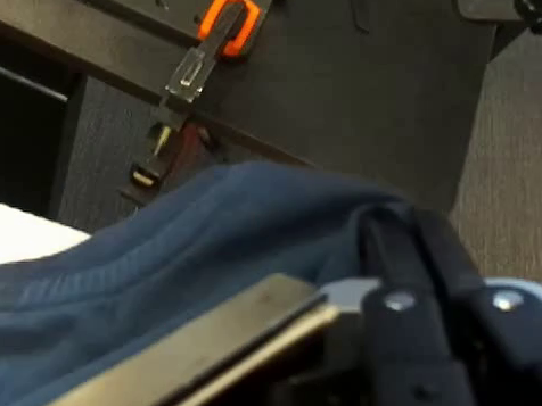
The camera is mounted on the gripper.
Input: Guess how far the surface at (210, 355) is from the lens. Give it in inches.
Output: approx. 4.2 inches
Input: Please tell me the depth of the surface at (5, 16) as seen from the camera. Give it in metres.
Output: approx. 0.484 metres
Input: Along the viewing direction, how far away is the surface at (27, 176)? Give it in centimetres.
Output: approx. 63.8 centimetres
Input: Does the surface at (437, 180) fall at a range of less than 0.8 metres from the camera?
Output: yes
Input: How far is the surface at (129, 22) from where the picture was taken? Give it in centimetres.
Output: approx. 50.6 centimetres
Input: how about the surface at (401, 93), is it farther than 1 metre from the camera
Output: no
